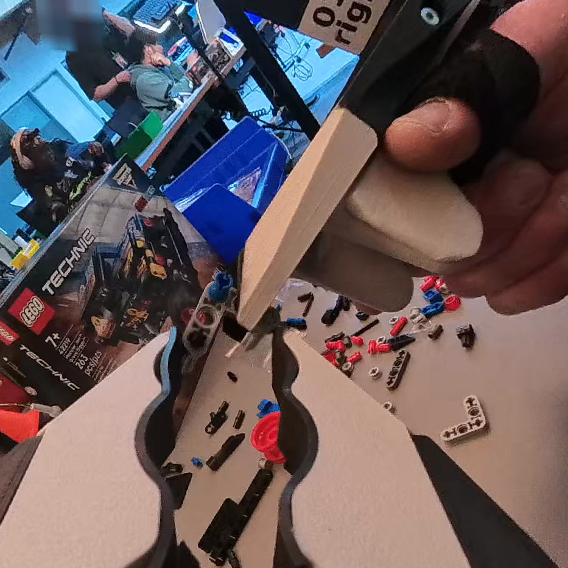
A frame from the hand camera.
| the point at (351, 3) range from camera | 233 mm |
| farther object (the point at (532, 93) | the point at (129, 69)) | The point at (129, 69) |
| Distance (the point at (559, 146), the point at (364, 267)) | 79 mm |
